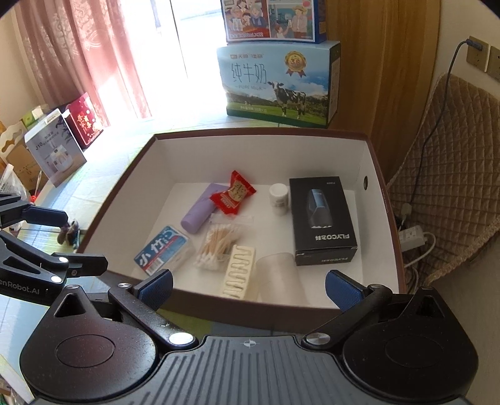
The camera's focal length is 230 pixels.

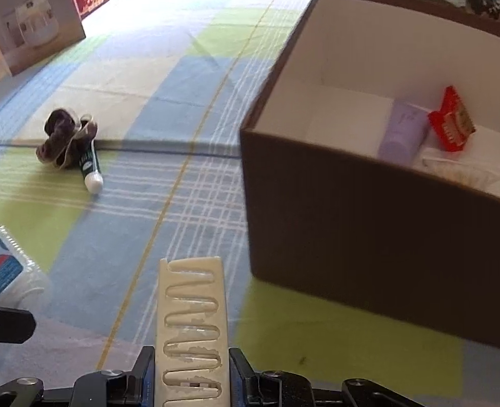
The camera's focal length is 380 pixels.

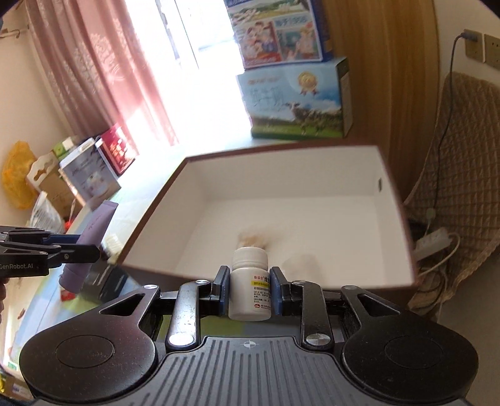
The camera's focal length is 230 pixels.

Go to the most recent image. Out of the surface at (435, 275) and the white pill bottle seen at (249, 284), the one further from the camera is the surface at (435, 275).
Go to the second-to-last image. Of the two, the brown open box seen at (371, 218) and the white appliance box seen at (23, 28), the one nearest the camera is the brown open box.
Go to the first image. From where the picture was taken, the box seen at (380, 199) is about 23.2 cm away.
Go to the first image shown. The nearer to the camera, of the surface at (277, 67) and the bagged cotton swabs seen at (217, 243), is the bagged cotton swabs seen at (217, 243).
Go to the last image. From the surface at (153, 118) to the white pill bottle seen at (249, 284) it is 170.0 cm.
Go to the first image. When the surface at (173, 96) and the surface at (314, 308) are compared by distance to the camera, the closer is the surface at (314, 308).
